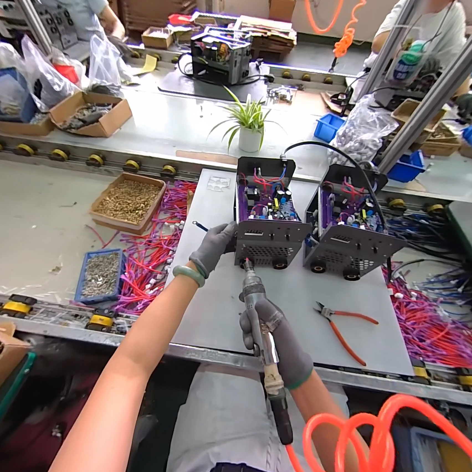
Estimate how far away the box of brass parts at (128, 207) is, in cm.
73.2
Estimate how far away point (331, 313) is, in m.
0.483
